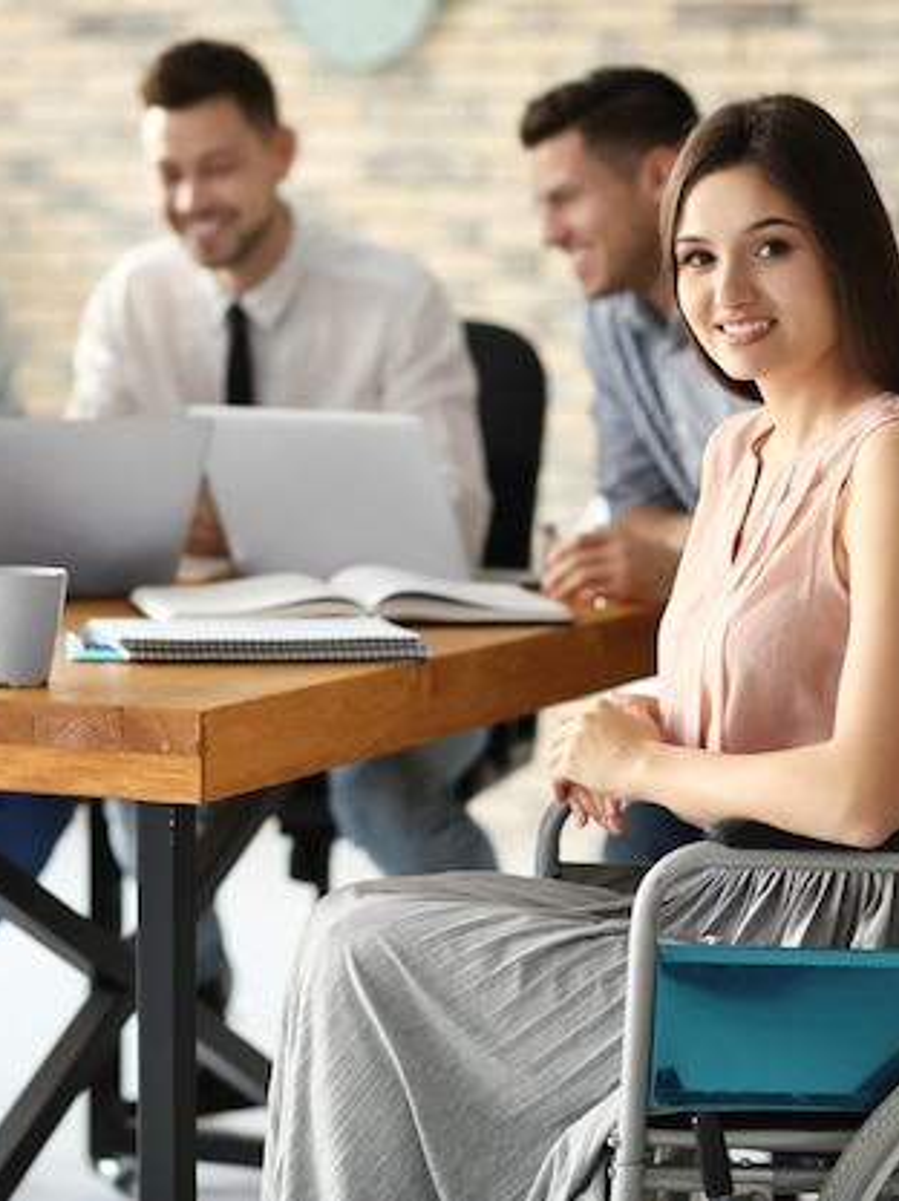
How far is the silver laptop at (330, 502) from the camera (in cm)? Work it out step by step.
Edge pixels: (209, 489), (458, 498)
Physical span ≈ 26.2 cm
Span in the image = √((458 - 209)² + (498 - 489)²) = 249 px
Focal length ≈ 2870 px
Distance = focal length · physical span / span in the image = 2870 · 26.2 / 249 = 302.0 cm
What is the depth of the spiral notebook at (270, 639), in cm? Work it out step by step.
Edge pixels: (68, 639), (422, 639)
Physical span ≈ 30.3 cm
Span in the image = 422 - 68 = 354 px
Distance = focal length · physical span / span in the image = 2870 · 30.3 / 354 = 245.7 cm
